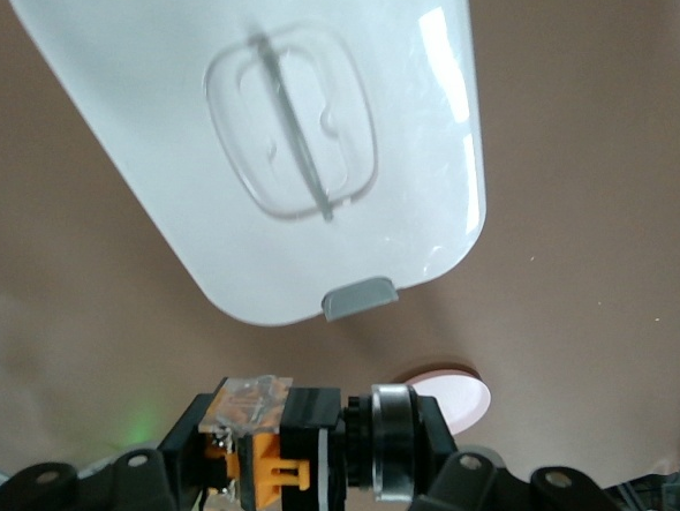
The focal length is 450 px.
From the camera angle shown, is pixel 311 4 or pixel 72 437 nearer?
pixel 311 4

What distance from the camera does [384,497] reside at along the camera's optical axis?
12.9cm

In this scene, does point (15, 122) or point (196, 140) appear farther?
point (15, 122)

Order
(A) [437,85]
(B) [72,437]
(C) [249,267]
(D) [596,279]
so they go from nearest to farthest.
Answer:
(A) [437,85]
(C) [249,267]
(D) [596,279]
(B) [72,437]

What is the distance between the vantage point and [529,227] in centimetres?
55.2

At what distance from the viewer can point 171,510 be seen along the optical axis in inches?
3.41

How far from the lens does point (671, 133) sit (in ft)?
1.628

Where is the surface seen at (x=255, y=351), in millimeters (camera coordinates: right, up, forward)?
(-119, -134, 626)

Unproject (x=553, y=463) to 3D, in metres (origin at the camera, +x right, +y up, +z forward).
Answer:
(0.462, -0.448, 0.949)

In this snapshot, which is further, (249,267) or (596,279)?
(596,279)

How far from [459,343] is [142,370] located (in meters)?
0.459

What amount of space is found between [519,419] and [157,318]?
660 mm

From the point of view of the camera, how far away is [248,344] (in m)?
0.614

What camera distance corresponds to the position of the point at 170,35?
0.246 metres

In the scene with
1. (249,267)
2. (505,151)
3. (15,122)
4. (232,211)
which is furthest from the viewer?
(505,151)

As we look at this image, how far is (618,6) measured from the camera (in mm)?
409

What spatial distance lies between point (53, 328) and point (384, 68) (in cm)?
52.1

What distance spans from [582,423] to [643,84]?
0.670 meters

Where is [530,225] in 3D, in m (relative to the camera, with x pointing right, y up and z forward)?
(0.237, 0.037, 0.551)

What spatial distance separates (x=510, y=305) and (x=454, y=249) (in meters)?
0.320

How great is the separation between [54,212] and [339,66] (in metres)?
0.362

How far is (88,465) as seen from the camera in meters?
0.742

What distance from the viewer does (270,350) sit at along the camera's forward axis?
0.628 m
